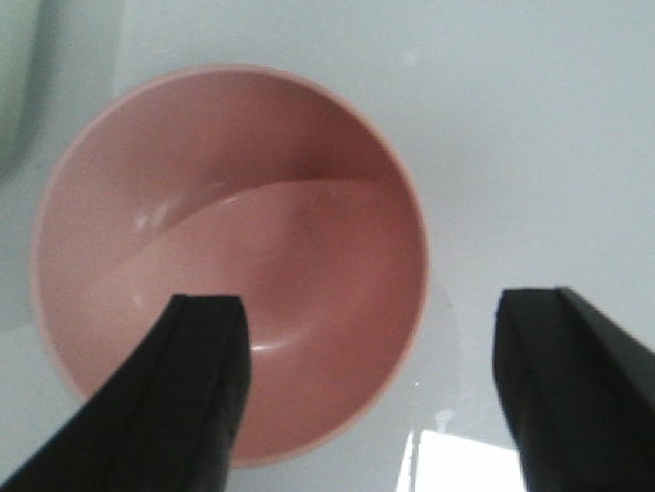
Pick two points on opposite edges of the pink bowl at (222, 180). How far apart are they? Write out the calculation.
Physical size ≈ 13.3 cm
Opposite edges: (52, 174), (412, 335)
Size in the image = √((412 − 52)² + (335 − 174)²) = 394 px
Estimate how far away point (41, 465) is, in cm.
7.3
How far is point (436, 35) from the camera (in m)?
0.279
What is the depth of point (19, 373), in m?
0.267
